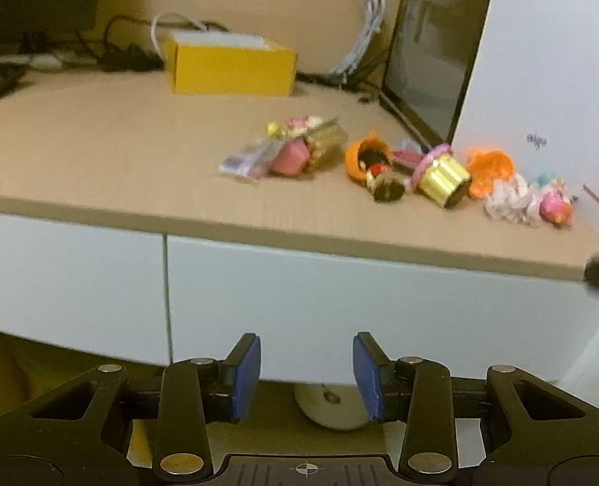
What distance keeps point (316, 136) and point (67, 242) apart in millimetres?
248

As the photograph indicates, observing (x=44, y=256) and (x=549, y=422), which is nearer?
(x=549, y=422)

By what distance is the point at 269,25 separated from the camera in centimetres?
72.9

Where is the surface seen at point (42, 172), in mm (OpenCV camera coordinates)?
(-235, -63, 331)

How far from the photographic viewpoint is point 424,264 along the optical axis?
0.333 meters

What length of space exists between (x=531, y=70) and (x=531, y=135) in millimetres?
76

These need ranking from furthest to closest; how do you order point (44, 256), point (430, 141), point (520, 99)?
point (430, 141), point (520, 99), point (44, 256)

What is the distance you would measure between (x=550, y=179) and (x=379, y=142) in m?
0.219

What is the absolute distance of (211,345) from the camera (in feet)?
1.238

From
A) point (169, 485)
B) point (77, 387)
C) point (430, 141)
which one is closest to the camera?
point (169, 485)

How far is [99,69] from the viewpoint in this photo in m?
0.676

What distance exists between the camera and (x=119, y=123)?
455 mm

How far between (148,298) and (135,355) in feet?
0.270

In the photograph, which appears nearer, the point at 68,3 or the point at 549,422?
the point at 549,422

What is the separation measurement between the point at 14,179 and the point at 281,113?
0.365 meters

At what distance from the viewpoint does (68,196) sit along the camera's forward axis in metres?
0.305

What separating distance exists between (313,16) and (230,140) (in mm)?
427

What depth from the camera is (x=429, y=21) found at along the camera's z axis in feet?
1.648

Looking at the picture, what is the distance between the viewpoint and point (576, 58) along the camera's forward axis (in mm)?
360

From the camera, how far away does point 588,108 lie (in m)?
0.393

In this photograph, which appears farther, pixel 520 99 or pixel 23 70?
pixel 23 70

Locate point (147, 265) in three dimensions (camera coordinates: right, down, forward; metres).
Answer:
(-0.123, 0.018, 0.327)

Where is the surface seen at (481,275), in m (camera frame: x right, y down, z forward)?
(0.156, 0.028, 0.338)
